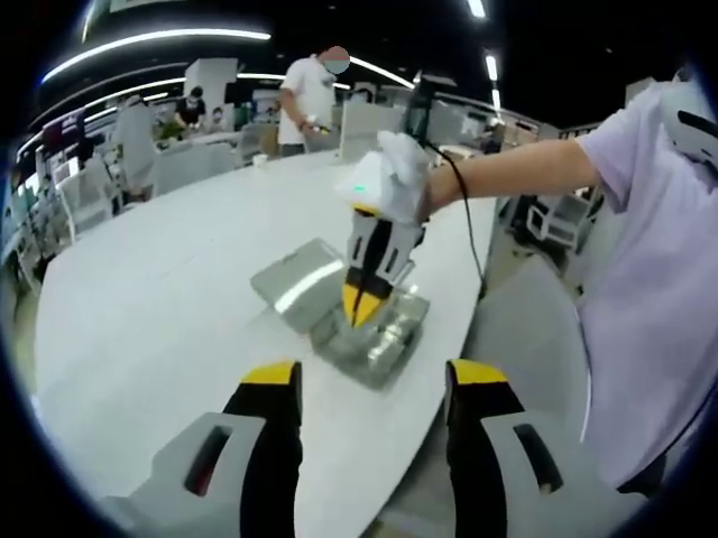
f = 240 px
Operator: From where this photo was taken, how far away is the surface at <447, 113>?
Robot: Approximately 4.552 m
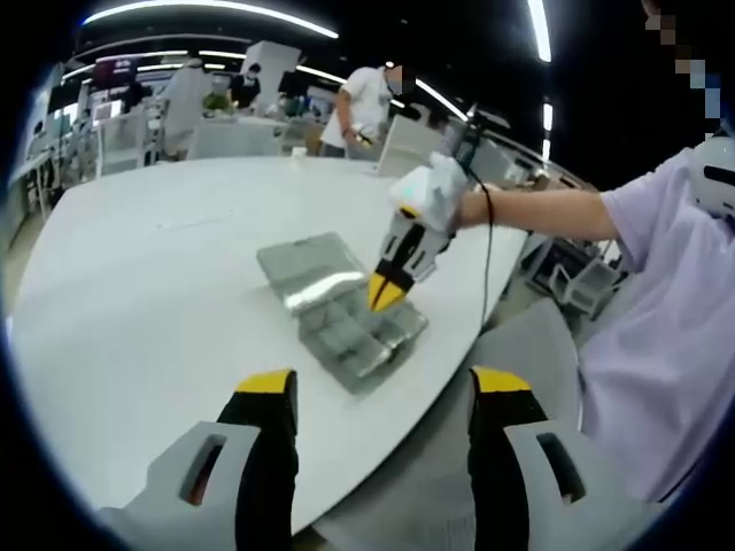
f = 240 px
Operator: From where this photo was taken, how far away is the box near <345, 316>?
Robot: Approximately 0.322 m
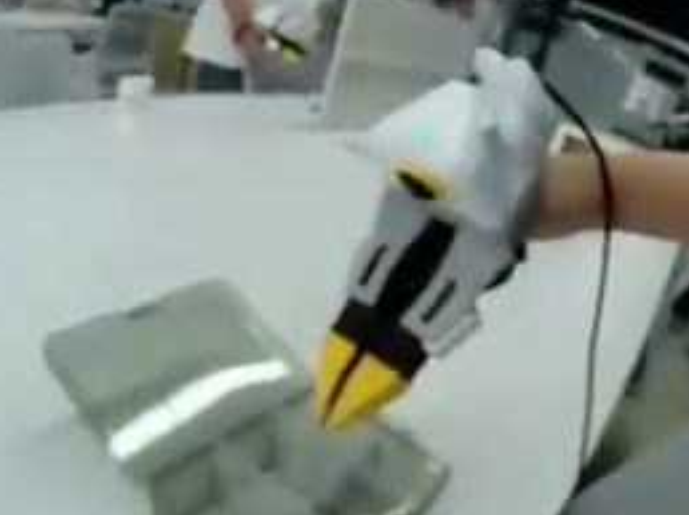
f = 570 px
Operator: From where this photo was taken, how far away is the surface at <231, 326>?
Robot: Approximately 0.417 m
